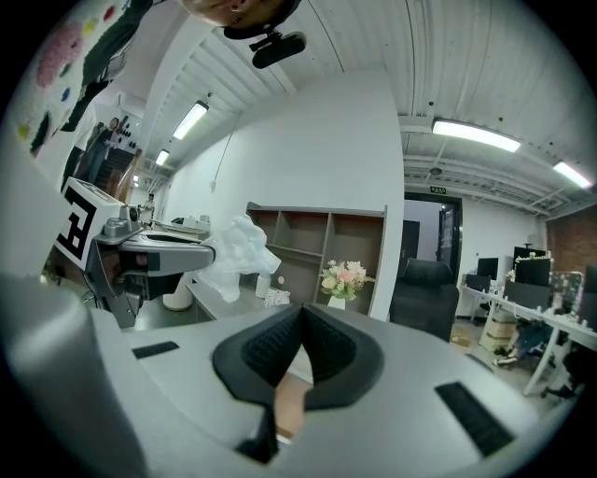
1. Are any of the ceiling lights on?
Yes, several are lit.
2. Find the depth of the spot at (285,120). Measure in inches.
approximately 43.8 in
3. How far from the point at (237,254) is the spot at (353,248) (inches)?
approximately 24.8 in
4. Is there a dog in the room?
No, there is no dog to be seen.
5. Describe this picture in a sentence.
A fisheye view from a gripper with dark jaws shows a white-walled office with a shelf unit, a bunch of flowers, a crumpled whitish plastic bag, a black chair and desks with monitors.
